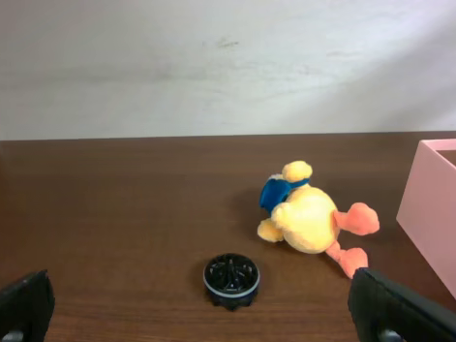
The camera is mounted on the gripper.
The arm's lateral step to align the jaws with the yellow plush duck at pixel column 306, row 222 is ten centimetres to the right.
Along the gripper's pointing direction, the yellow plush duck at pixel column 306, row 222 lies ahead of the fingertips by eighteen centimetres.
